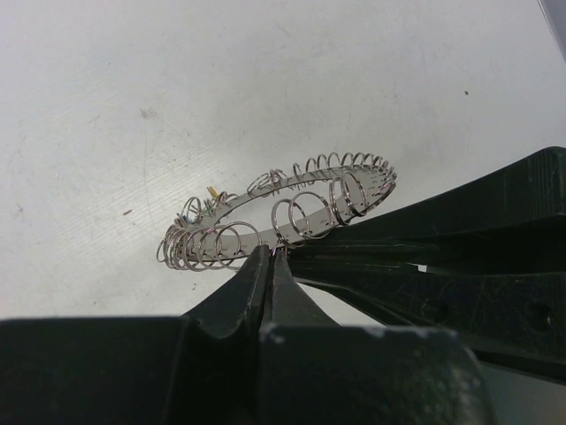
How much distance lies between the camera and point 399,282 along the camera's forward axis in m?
0.13

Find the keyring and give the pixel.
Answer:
(265,202)

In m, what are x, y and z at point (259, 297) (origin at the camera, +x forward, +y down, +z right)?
(0.092, 0.021, -0.006)

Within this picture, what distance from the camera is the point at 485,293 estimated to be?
107 mm

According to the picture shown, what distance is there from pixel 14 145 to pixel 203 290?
29.4 centimetres

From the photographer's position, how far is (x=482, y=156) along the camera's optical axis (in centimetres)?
54.6

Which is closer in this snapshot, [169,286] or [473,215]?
[473,215]

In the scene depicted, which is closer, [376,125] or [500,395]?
[376,125]

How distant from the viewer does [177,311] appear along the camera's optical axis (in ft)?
1.54

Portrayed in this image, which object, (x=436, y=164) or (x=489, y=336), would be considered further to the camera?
(x=436, y=164)

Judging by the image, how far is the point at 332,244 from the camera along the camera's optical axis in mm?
164

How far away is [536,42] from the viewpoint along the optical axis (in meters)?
0.55

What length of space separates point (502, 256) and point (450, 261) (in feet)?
0.06

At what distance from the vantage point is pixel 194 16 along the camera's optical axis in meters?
0.45

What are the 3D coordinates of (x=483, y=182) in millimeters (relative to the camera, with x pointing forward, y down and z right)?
(115, -11, 68)

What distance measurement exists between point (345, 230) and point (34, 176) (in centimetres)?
42.9

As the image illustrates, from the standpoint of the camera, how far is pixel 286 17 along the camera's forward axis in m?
0.47

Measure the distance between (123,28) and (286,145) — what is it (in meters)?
0.25
